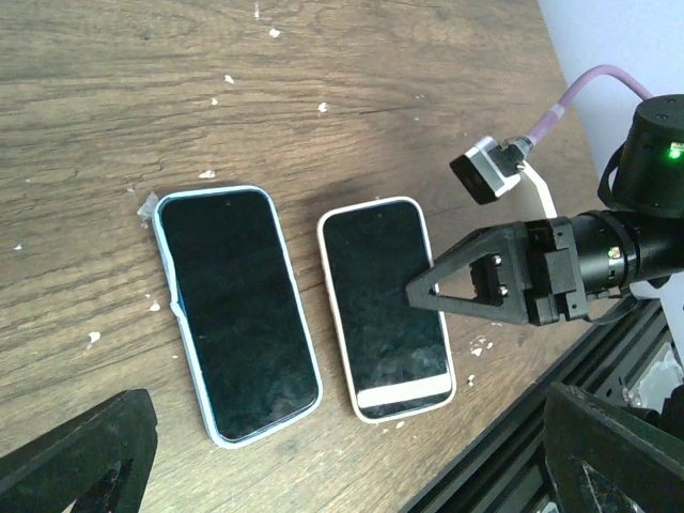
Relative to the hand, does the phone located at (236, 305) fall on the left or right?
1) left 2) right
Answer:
1) left
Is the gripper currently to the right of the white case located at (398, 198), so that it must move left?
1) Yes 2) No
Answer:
2) No
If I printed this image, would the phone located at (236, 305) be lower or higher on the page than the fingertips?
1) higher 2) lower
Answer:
1) higher
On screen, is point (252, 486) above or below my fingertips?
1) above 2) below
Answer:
2) below
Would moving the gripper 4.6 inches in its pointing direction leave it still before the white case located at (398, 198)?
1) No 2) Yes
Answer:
2) Yes
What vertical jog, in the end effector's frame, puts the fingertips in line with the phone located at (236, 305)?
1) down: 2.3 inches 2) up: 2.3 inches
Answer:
1) down: 2.3 inches
